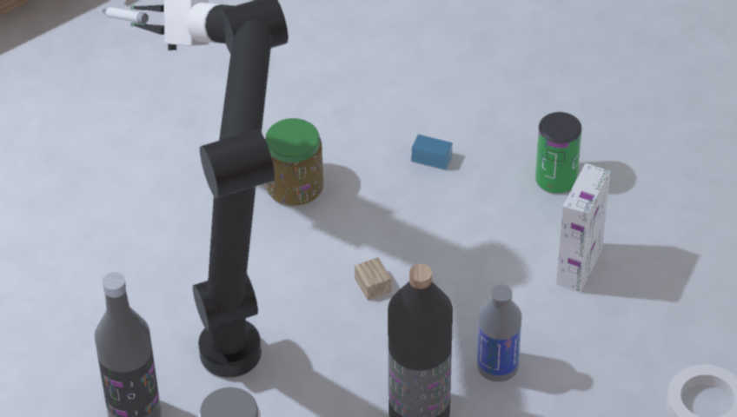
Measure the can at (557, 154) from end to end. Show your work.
Actual span ≈ 13.2 cm
Endpoints: (555, 193), (561, 112)
Apparent span = √((561 − 555)² + (193 − 112)²) = 81 px
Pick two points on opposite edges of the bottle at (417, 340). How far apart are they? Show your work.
Actual span ≈ 8.6 cm
Endpoints: (388, 340), (451, 340)
Apparent span = 451 − 388 = 63 px
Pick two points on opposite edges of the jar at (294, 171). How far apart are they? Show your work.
Actual span ≈ 13.5 cm
Endpoints: (293, 118), (295, 205)
Apparent span = √((295 − 293)² + (205 − 118)²) = 87 px
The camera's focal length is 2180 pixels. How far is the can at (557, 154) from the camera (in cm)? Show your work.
Depth = focal length × actual span / apparent span = 2180 × 13.2 / 81 = 355.3 cm
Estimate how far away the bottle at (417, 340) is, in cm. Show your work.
Depth = focal length × actual span / apparent span = 2180 × 8.6 / 63 = 297.6 cm
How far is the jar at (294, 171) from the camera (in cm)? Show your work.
Depth = focal length × actual span / apparent span = 2180 × 13.5 / 87 = 338.3 cm
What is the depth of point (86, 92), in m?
3.54
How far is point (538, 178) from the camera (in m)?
3.38
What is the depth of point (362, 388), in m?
3.14
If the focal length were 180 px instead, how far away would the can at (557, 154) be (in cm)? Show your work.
Depth = focal length × actual span / apparent span = 180 × 13.2 / 81 = 29.3 cm
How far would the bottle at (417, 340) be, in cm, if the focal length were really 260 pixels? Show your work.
Depth = focal length × actual span / apparent span = 260 × 8.6 / 63 = 35.5 cm
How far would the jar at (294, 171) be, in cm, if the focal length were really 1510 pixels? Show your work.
Depth = focal length × actual span / apparent span = 1510 × 13.5 / 87 = 234.3 cm
